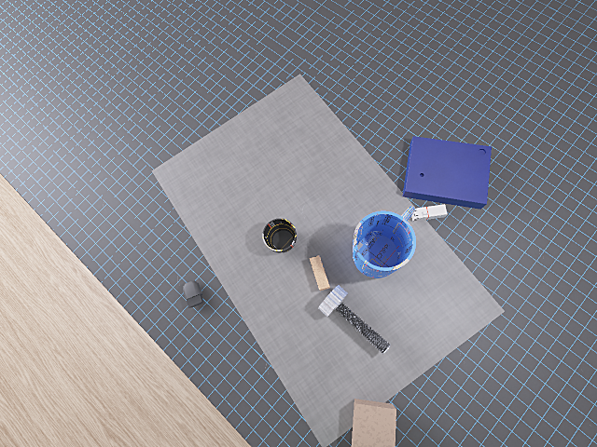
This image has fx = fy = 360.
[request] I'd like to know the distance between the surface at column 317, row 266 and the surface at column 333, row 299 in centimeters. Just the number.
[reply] 6
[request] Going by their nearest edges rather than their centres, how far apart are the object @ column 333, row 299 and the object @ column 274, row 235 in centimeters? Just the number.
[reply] 9
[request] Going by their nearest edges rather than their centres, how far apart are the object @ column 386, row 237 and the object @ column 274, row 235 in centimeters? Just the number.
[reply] 9
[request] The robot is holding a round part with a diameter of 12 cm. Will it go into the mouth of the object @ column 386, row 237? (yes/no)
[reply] no
